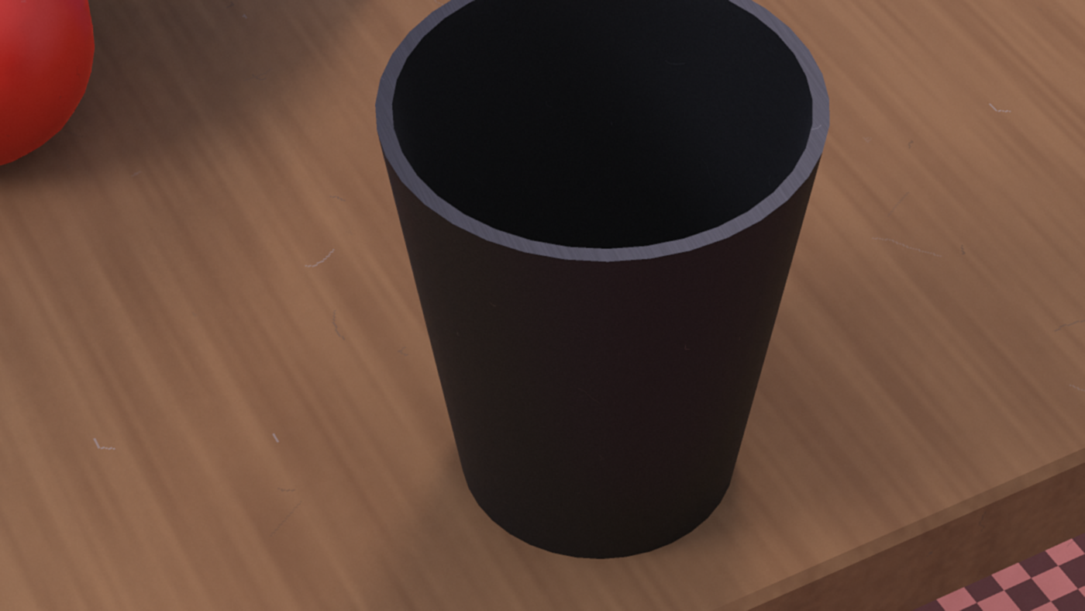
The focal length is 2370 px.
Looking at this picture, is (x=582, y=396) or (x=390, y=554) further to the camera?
(x=390, y=554)

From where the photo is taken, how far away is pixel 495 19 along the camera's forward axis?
451mm

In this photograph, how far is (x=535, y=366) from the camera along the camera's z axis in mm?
424

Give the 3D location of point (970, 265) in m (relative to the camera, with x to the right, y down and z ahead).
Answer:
(0.096, -0.009, 0.530)

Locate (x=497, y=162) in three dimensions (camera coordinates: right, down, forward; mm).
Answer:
(-9, -28, 469)

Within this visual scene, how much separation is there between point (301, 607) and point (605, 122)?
11.3 cm

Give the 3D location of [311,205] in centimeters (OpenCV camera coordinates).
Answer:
(-5.3, -2.3, 54.5)

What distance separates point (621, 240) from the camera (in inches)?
19.26

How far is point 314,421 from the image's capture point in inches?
19.64

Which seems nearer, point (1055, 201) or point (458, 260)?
point (458, 260)

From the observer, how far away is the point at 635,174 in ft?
1.569

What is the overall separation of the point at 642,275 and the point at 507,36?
75 mm

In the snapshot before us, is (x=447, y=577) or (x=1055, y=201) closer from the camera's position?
(x=447, y=577)

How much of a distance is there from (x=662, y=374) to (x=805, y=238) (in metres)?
0.121

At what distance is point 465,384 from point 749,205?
0.067 m

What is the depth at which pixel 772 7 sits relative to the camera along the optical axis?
59.4 cm

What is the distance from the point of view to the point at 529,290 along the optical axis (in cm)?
40.6

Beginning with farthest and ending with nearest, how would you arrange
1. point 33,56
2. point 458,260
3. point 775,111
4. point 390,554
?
point 33,56 → point 390,554 → point 775,111 → point 458,260

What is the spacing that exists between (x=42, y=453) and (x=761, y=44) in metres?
0.173

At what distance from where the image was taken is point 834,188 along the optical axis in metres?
0.548

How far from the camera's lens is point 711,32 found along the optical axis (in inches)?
17.75

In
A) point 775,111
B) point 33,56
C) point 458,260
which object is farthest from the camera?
point 33,56

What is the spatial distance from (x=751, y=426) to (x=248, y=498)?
0.105 m
